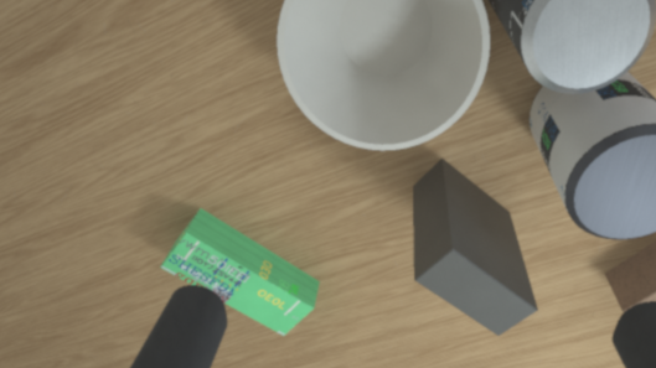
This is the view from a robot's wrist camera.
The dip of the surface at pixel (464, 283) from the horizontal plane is 0°.
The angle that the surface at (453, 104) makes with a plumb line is 25°.
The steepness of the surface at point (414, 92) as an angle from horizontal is 64°.
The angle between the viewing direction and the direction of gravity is 32°.
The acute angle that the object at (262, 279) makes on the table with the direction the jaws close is 38°.
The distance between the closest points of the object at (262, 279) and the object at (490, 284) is 13.7 cm.
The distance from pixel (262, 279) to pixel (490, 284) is 20.5 cm.
